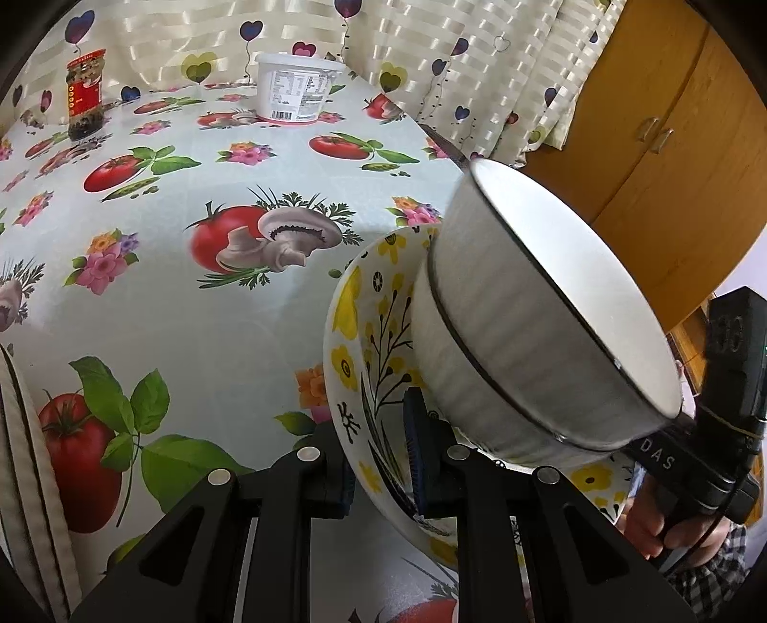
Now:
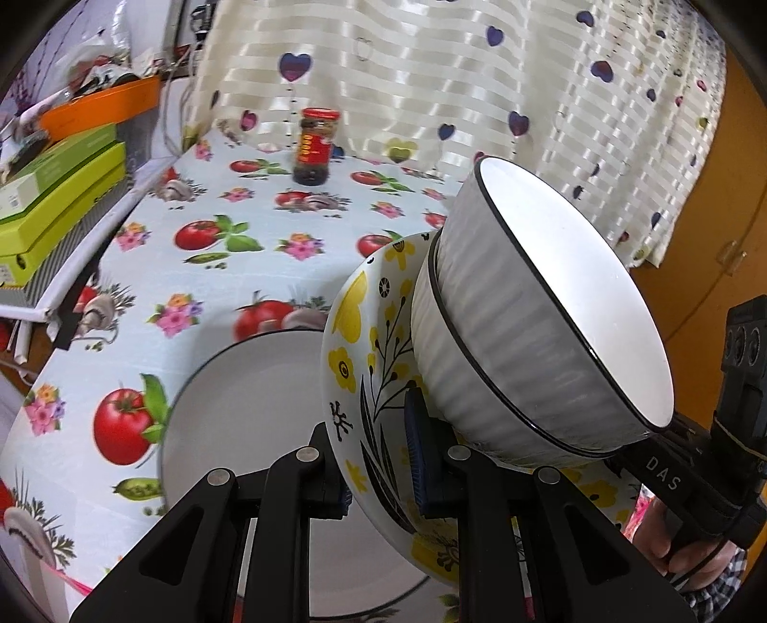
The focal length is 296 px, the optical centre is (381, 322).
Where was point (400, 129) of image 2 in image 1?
[196, 44]
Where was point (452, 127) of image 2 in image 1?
[258, 24]
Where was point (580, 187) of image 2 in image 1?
[442, 61]
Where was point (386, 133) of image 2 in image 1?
[180, 53]
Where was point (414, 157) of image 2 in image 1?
[219, 69]
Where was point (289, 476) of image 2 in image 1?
on the gripper
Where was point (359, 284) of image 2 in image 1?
moved
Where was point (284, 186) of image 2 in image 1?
[56, 150]
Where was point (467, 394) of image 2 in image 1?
moved
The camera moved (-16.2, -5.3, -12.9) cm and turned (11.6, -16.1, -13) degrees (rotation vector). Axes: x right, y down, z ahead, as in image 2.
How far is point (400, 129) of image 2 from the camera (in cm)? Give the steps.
Match in image 1: (196, 44)
Lens distortion: too large to triangulate
Estimated depth: about 54.2 cm
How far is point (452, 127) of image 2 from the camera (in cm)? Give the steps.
Match in image 1: (258, 24)
Lens distortion: too large to triangulate
Estimated depth: about 54.1 cm
